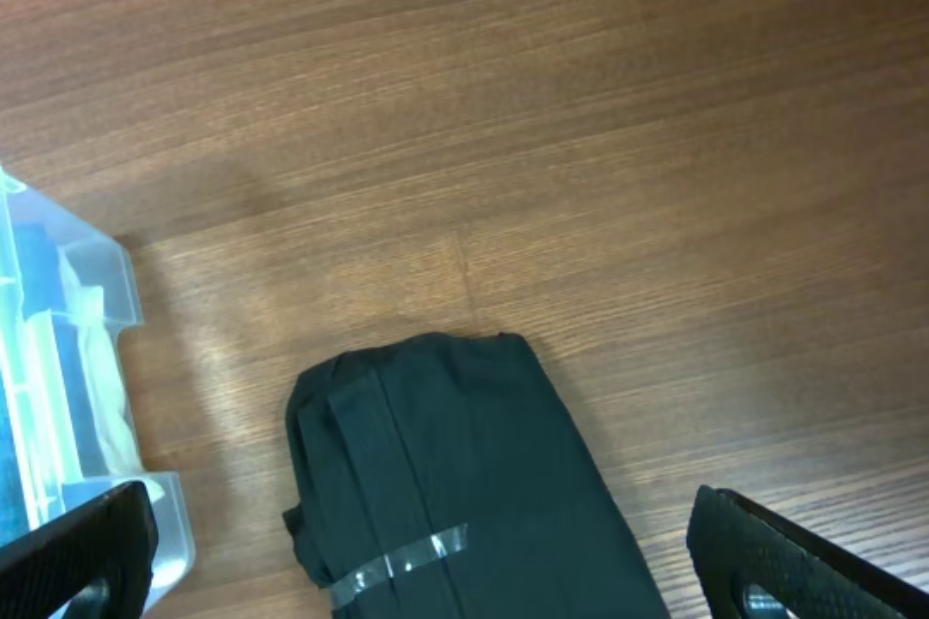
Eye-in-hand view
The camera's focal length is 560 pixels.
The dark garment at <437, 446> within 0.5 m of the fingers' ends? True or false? True.
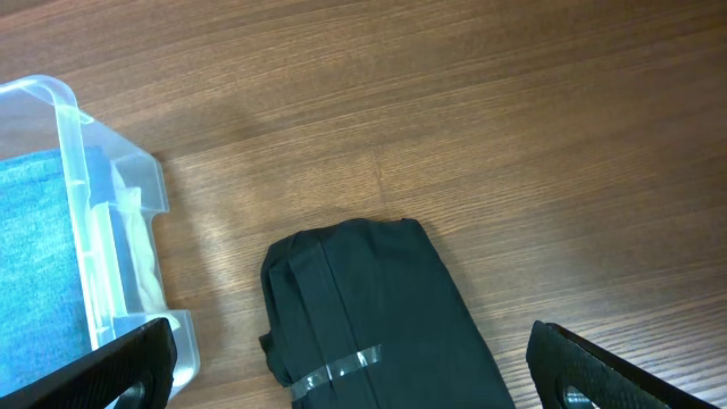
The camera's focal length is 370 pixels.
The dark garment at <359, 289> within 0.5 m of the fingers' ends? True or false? True.
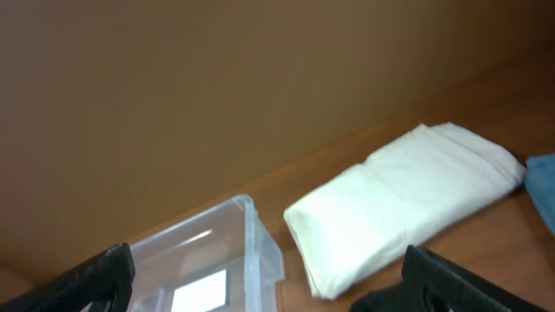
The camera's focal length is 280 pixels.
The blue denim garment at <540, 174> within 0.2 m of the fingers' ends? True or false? False.
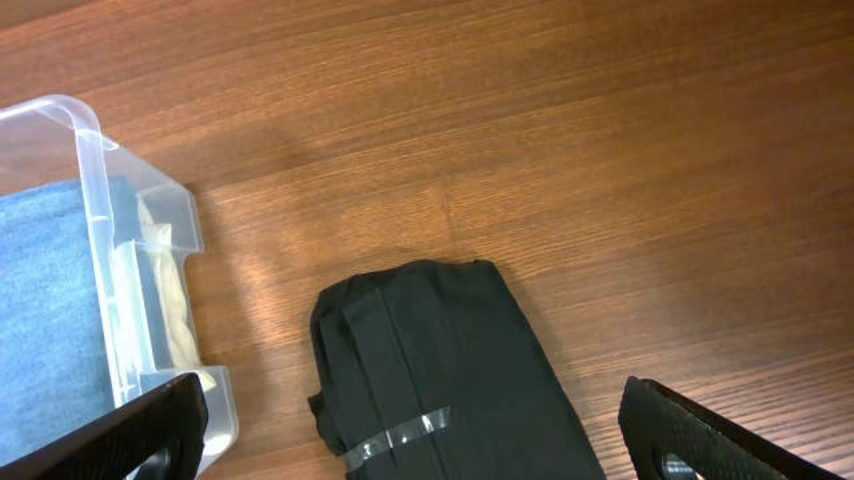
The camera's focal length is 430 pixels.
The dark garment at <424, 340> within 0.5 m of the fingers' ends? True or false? True.
